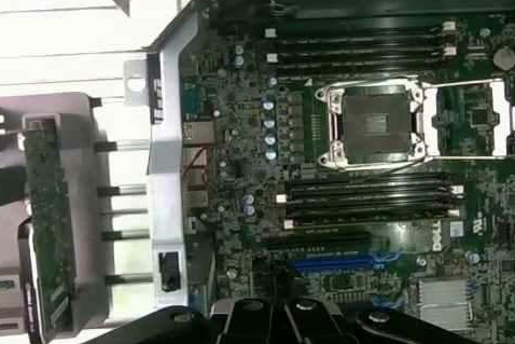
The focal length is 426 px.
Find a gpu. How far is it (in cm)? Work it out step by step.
Position in the image: (48, 228)
Endpoints: (37, 119), (52, 339)
Size in the image = √((52 - 37)² + (339 - 119)²) = 221 px
Physical size ≈ 16.4 cm
Distance = focal length × physical size / size in the image = 426 × 16.4 / 221 = 31.6 cm
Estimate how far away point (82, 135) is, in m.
0.368
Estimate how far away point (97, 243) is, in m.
0.372
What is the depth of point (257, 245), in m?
0.362
